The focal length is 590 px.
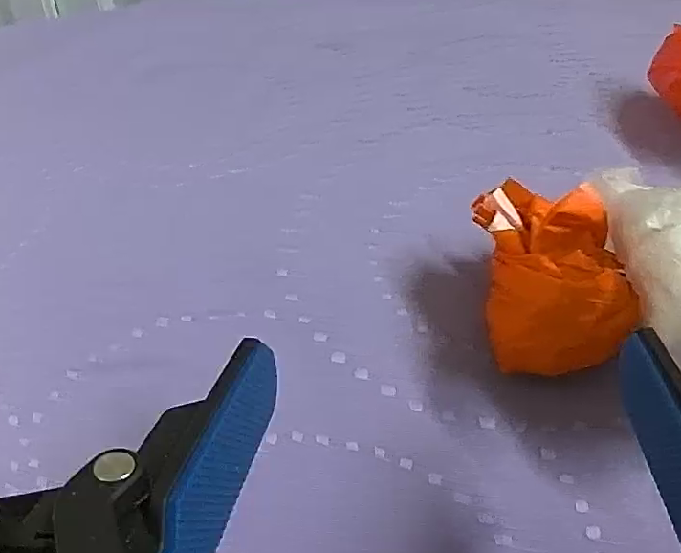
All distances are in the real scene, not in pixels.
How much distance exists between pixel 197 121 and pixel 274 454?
16.3cm

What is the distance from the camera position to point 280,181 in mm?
222

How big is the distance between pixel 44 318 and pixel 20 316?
0.011 meters

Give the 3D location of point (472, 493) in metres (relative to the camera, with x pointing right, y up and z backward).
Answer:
(0.031, -0.055, -0.137)

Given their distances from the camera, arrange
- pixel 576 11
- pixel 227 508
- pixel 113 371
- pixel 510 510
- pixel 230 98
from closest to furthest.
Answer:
pixel 227 508 < pixel 510 510 < pixel 113 371 < pixel 230 98 < pixel 576 11

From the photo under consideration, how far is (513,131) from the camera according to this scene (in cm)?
23.1

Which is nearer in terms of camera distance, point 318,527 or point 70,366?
point 318,527

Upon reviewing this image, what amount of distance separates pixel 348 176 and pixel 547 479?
0.132 m

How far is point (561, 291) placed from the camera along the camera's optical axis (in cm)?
13.5

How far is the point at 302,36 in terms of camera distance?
30.4 cm

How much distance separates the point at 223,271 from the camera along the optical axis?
0.634ft

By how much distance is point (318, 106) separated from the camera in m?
0.255

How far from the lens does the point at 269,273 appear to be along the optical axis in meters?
0.191

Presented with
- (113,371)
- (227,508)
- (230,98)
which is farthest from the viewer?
(230,98)

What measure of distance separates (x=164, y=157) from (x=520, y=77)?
0.169 meters

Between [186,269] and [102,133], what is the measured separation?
0.107m

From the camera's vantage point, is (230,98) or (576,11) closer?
(230,98)

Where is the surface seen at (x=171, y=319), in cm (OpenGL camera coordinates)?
(-5.4, -1.4, -18.2)

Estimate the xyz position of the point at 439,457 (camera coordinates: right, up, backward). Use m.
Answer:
(0.024, -0.047, -0.144)

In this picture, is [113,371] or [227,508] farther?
[113,371]

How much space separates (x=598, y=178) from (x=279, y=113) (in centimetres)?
15.0

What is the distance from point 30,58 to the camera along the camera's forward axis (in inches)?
12.86

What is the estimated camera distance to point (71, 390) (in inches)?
6.54
